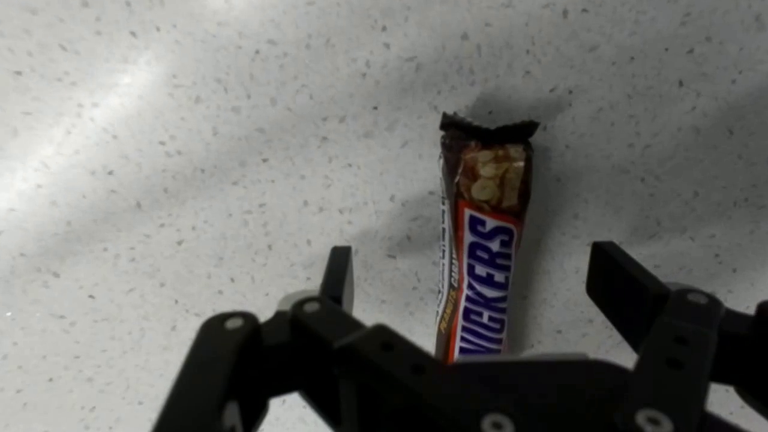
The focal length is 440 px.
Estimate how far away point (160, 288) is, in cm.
19.0
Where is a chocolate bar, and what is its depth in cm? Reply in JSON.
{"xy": [486, 155], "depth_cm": 14.7}
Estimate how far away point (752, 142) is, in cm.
17.0
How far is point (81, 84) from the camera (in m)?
0.160
